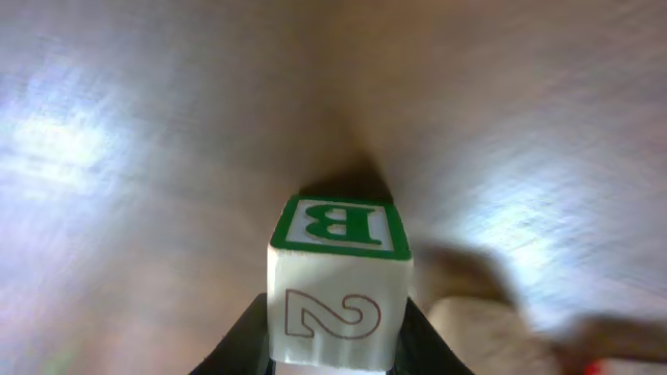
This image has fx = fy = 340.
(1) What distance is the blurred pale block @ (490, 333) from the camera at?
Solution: 10.3cm
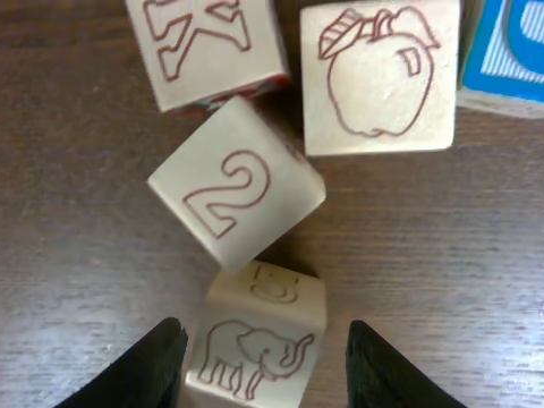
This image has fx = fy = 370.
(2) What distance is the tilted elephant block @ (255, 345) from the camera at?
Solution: 9.2cm
